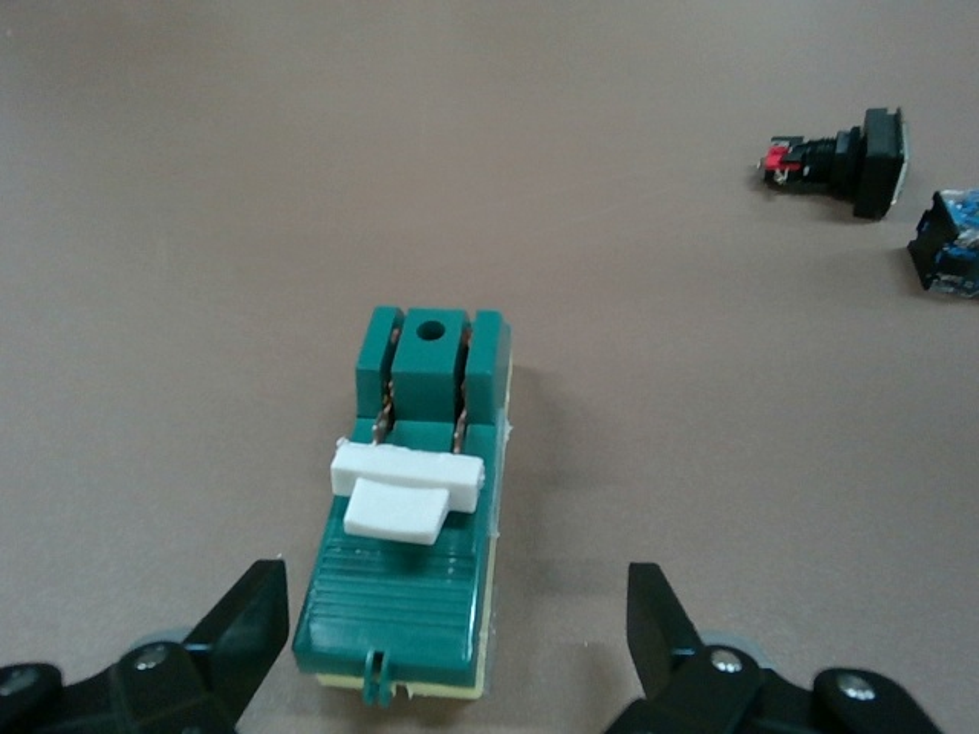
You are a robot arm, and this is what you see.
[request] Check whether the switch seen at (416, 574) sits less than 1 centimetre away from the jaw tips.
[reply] no
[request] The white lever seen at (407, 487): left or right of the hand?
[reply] left
